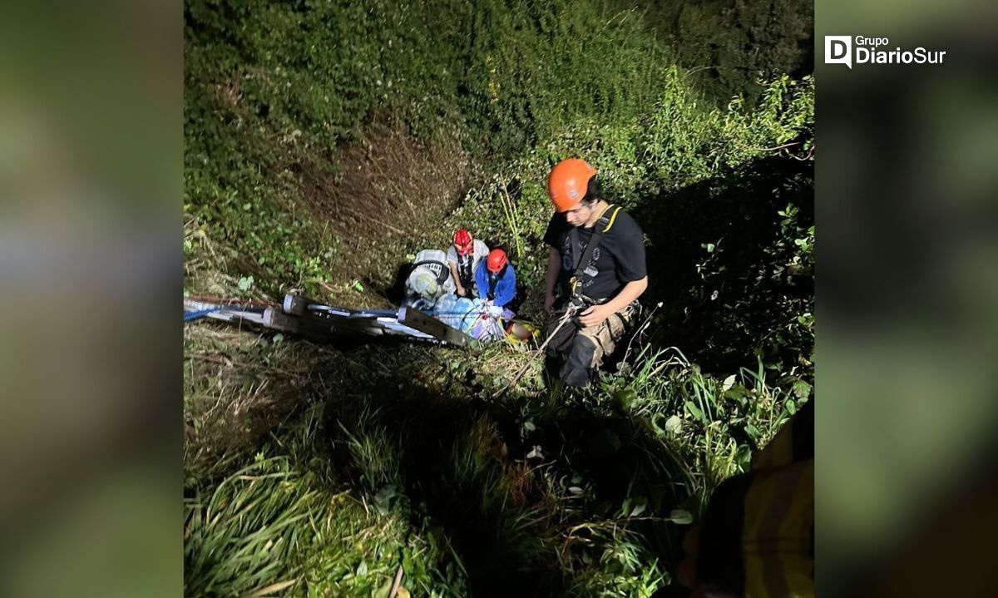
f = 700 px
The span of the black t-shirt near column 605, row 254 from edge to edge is 0.5m.
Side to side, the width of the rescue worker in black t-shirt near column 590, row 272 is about 0.5m.
